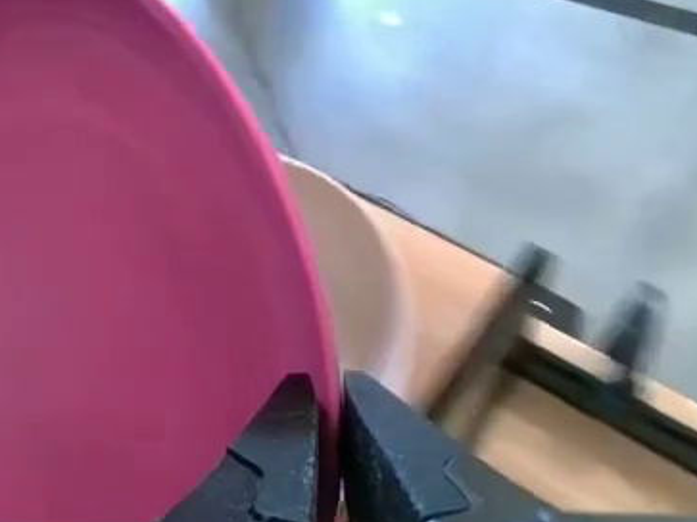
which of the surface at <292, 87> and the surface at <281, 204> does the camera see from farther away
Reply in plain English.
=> Between the surface at <292, 87> and the surface at <281, 204>, the more distant from the lens is the surface at <292, 87>.
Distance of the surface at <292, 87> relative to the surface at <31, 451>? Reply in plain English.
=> Going straight from the surface at <31, 451> to the surface at <292, 87> covers 1677 mm.
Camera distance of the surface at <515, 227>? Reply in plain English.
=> The camera depth at the surface at <515, 227> is 1463 mm.
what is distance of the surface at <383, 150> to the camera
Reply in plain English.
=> The distance between the lens and the surface at <383, 150> is 1613 mm.
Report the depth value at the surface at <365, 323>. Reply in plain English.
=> Relative to the camera, the surface at <365, 323> sits at a depth of 291 mm.
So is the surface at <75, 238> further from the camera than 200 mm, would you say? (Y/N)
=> N
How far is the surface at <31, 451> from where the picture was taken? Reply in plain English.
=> In this image, the depth of the surface at <31, 451> is roughly 164 mm.
